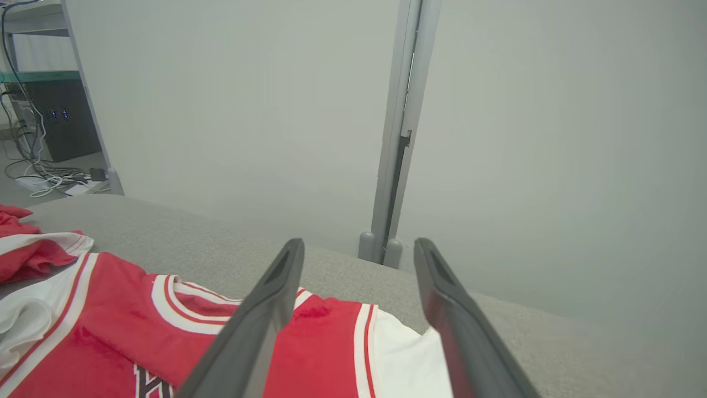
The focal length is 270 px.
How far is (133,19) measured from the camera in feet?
2.196

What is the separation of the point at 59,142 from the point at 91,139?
6.32 inches

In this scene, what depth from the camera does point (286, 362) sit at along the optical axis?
0.218m

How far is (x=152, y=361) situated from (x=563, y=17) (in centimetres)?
66.6

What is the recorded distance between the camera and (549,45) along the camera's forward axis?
0.422 metres

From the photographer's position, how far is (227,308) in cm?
25.0

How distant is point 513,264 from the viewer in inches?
23.01

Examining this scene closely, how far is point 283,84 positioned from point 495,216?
1.772ft

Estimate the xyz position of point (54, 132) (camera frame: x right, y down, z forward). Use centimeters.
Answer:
(-159.1, -47.4, 137.4)

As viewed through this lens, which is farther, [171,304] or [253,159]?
[253,159]

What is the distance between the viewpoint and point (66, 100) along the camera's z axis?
4.432ft

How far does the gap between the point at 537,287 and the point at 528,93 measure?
398 millimetres

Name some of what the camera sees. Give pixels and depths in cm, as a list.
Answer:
- jersey (110, 309): 23.3 cm

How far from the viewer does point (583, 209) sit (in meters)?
0.494

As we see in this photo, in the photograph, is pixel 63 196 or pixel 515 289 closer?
pixel 515 289

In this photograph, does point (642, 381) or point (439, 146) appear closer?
point (642, 381)

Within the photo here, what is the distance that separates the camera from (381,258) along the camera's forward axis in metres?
0.715

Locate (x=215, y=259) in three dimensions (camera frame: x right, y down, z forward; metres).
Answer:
(-0.173, 0.048, 0.341)
